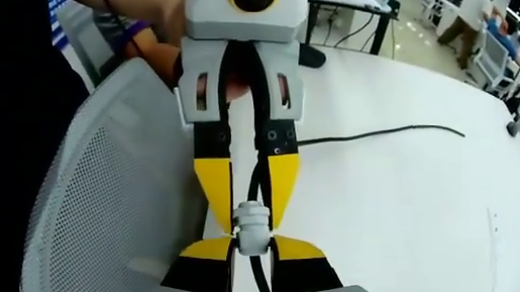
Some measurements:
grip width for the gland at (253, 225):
2 centimeters
